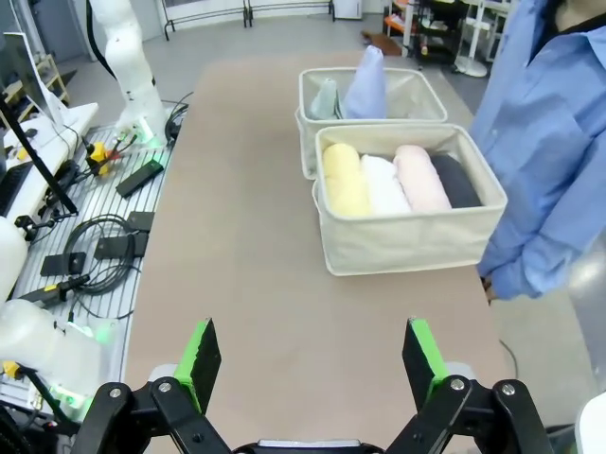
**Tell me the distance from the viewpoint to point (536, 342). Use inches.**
51.8

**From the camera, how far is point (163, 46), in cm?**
339.8

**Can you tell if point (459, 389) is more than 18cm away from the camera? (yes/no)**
No

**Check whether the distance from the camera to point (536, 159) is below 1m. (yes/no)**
Yes

